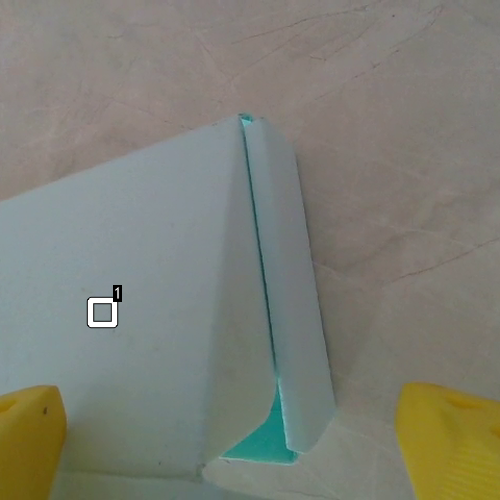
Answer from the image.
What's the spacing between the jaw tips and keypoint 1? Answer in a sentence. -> The distance separating keypoint 1 from the fingertips is 4.5cm.
